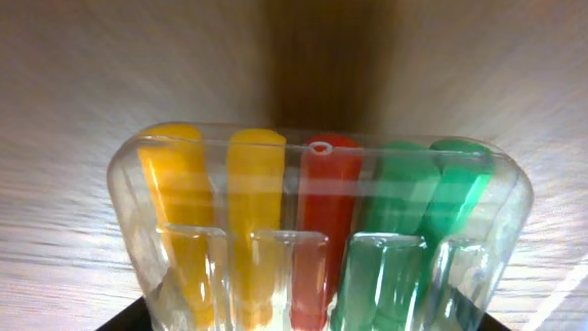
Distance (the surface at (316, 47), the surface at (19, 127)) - 9.6 cm
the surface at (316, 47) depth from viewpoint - 8.6 cm
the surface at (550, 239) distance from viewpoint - 11.0 cm
